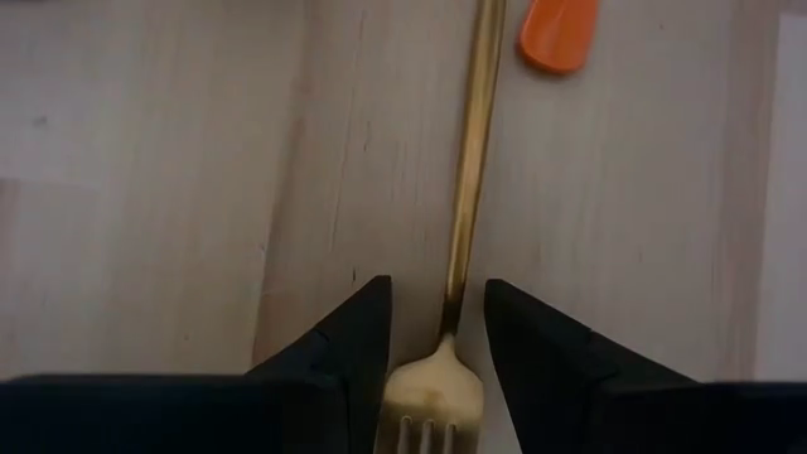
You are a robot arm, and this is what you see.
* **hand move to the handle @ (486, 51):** Right 0.4 in / up 2.5 in / forward 0.9 in.
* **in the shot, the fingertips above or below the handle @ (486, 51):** Below.
